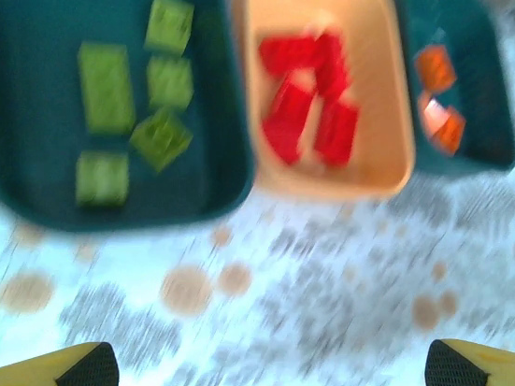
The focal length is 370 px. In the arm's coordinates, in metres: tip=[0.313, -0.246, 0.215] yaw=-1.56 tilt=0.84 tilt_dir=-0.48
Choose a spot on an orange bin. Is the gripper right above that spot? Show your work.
Orange bin: pixel (378, 170)
Where the gripper would land: (144, 337)
Gap right in the image ~ 0.207 m
Gap up in the image ~ 0.153 m
Image right, in the arm's axes = (cos(yaw), sin(yaw)) = (cos(-1.56), sin(-1.56)) = (0.011, -1.000)
Image up, in the arm's axes = (-sin(yaw), cos(yaw)) = (1.000, 0.011)
Move = gap right * image right + gap up * image up = 0.207 * (0.011, -1.000) + 0.153 * (1.000, 0.011) = (0.155, -0.205) m
Goal = tip + move = (0.313, -0.246) + (0.155, -0.205) = (0.468, -0.451) m
Distance to move = sqrt(0.155**2 + (-0.205)**2) = 0.257 m
Lined up (within 0.02 m)? 0.257 >= 0.02, so no
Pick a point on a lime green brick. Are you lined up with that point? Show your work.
Lime green brick: pixel (107, 98)
Where the gripper would land: (144, 337)
Gap right in the image ~ -0.042 m
Gap up in the image ~ 0.172 m
Image right, in the arm's axes = (cos(yaw), sin(yaw)) = (cos(-1.56), sin(-1.56)) = (0.011, -1.000)
Image up, in the arm's axes = (-sin(yaw), cos(yaw)) = (1.000, 0.011)
Move = gap right * image right + gap up * image up = -0.042 * (0.011, -1.000) + 0.172 * (1.000, 0.011) = (0.172, 0.044) m
Goal = tip + move = (0.313, -0.246) + (0.172, 0.044) = (0.485, -0.202) m
Distance to move = sqrt(0.172**2 + 0.044**2) = 0.178 m
Lined up (within 0.02 m)? 0.178 >= 0.02, so no
